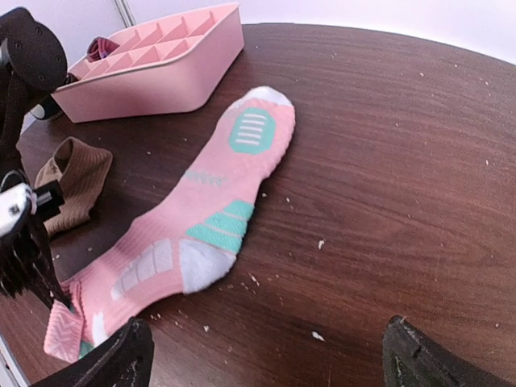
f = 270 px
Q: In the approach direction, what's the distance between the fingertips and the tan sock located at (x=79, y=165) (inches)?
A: 7.4 inches more.
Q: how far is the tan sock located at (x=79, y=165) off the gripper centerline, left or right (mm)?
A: 208 millimetres to the left, approximately.
